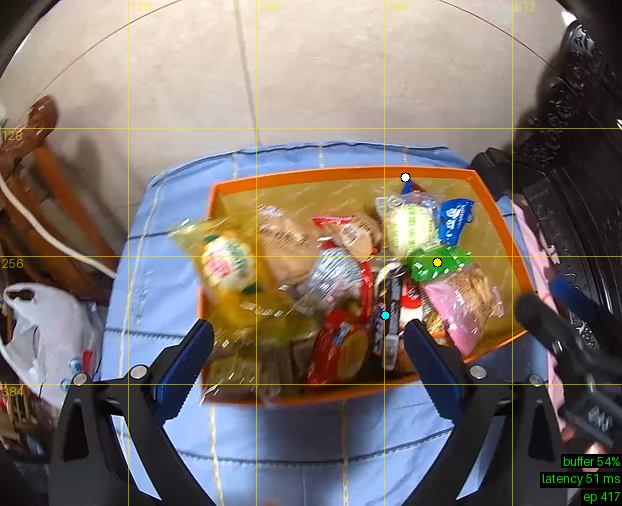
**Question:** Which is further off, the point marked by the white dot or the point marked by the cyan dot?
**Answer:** point marked by the white dot

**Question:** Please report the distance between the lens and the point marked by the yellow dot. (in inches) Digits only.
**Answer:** 7.4

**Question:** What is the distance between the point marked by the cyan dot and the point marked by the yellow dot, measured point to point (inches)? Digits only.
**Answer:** 2.6

